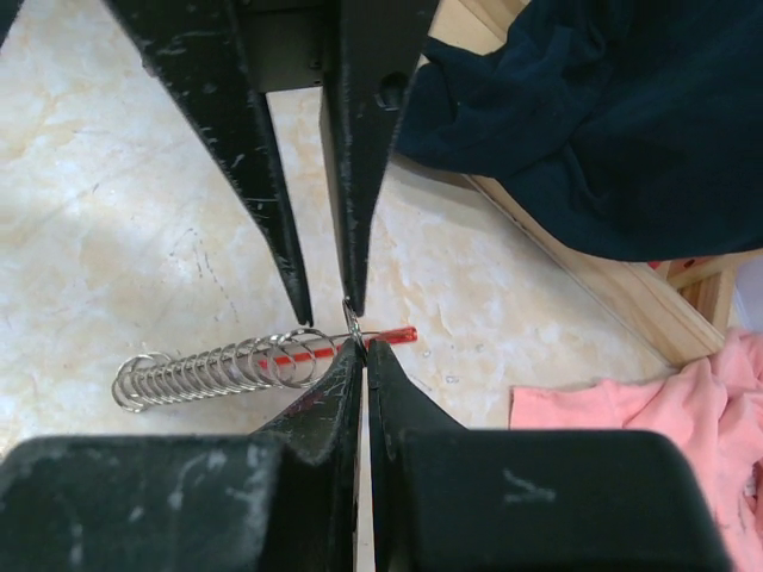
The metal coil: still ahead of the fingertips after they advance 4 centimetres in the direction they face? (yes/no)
no
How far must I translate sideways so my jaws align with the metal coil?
9.8 centimetres to the left
